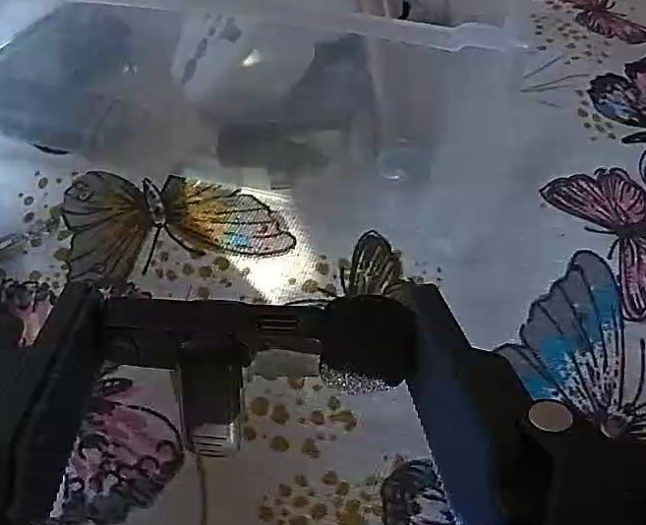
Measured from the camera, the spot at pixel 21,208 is 7.4 inches away.
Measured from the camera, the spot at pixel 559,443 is 3.0 inches away.
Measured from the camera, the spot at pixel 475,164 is 6.0 inches away.
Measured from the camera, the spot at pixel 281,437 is 5.8 inches away.
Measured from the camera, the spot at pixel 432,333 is 4.1 inches away.
